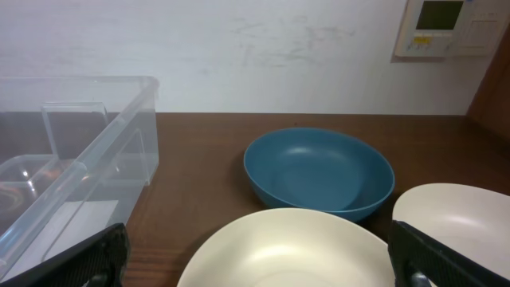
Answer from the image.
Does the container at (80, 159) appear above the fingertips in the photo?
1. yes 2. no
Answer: 1
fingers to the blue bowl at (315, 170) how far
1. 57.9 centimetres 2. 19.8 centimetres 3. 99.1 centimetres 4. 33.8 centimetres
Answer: 4
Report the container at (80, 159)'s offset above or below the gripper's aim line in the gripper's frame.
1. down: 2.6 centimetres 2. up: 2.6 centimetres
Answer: 1
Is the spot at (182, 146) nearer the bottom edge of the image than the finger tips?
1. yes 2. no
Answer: 2
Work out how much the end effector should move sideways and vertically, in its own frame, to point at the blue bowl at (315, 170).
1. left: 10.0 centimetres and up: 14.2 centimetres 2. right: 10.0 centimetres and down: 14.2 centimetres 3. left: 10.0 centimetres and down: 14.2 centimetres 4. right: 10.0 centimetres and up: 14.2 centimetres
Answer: 2
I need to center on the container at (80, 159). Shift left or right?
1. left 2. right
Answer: 1
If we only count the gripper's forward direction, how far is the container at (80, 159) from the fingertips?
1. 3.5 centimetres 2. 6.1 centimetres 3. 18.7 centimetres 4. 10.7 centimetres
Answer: 4
